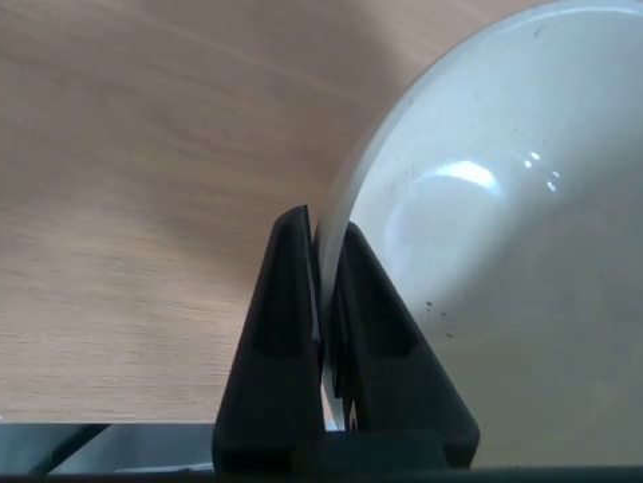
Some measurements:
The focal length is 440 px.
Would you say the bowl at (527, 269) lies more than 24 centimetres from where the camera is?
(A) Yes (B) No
B
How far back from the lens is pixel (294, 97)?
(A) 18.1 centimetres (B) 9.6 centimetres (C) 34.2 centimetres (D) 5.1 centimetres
A
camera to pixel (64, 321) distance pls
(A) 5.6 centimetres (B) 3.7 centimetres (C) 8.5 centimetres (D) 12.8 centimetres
D
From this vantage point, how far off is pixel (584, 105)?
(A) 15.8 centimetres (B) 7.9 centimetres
A
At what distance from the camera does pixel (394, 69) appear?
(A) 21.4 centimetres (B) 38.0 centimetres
A
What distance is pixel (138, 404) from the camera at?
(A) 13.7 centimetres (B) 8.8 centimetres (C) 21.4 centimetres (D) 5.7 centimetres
A
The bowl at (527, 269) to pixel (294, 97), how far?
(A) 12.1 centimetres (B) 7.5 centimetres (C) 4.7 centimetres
A
